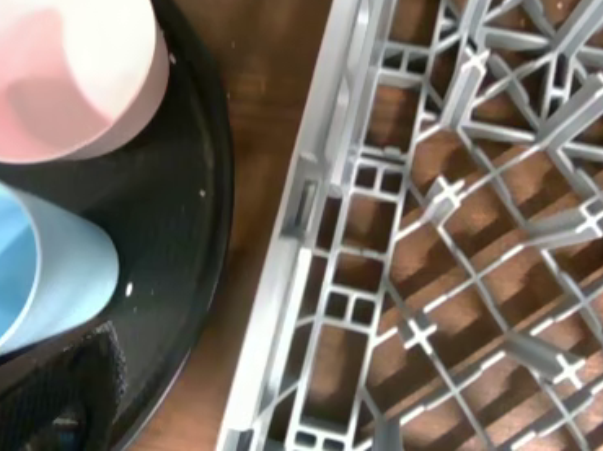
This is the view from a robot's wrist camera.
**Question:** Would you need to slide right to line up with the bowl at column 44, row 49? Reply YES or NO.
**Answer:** NO

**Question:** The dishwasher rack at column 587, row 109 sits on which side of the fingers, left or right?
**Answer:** right

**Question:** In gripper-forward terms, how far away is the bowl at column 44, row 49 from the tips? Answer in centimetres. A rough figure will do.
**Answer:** 23

